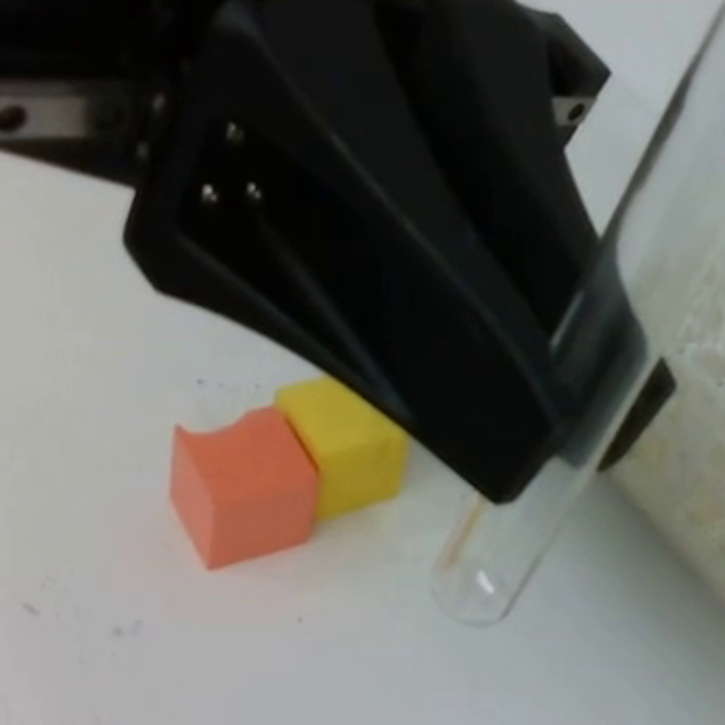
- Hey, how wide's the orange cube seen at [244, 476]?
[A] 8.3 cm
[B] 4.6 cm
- B
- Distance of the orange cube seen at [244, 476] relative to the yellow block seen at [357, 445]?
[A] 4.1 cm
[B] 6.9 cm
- A
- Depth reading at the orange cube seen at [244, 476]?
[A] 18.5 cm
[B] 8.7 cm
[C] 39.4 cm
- C
